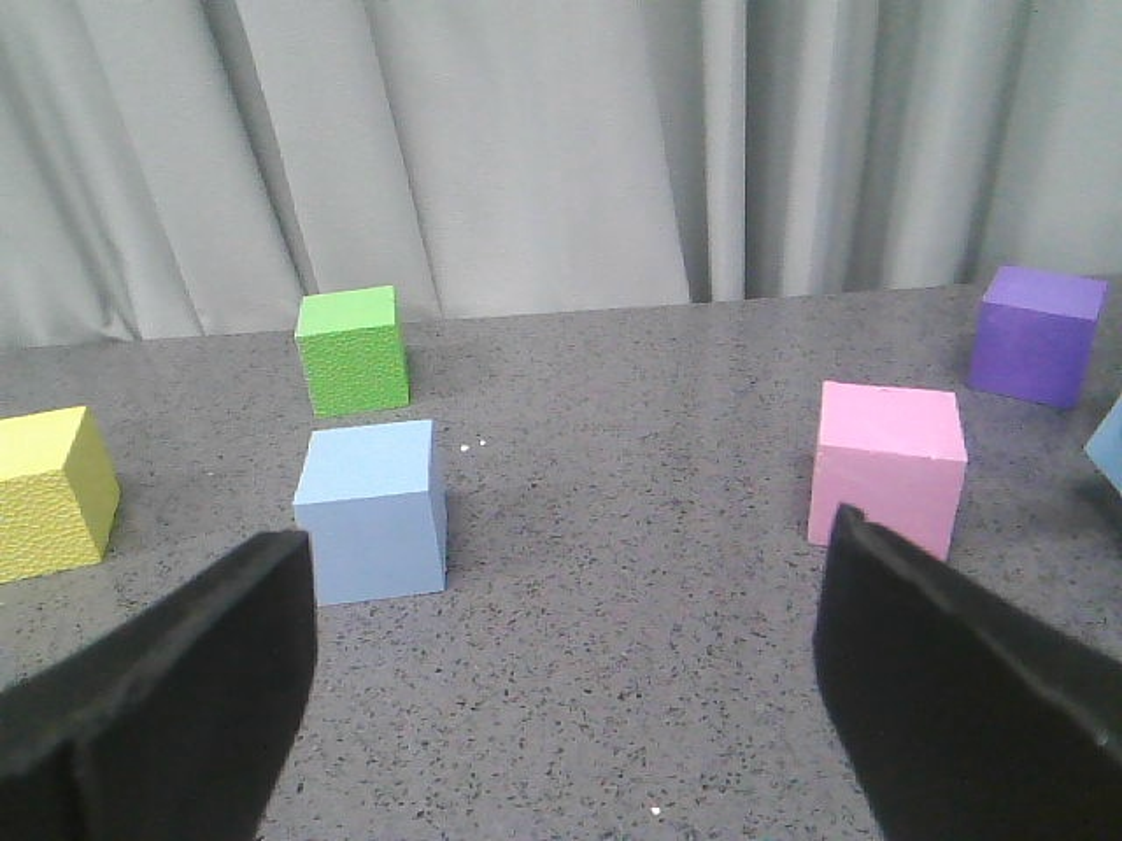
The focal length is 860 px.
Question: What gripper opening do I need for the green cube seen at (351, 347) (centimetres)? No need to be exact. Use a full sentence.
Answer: The span of the green cube seen at (351, 347) from edge to edge is 6 centimetres.

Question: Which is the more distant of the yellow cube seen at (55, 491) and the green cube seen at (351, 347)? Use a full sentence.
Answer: Of the yellow cube seen at (55, 491) and the green cube seen at (351, 347), the more distant from the viewpoint is the green cube.

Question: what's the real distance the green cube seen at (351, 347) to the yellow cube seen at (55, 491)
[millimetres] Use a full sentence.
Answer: As the crow flies, the green cube seen at (351, 347) to the yellow cube seen at (55, 491) is 179 millimetres.

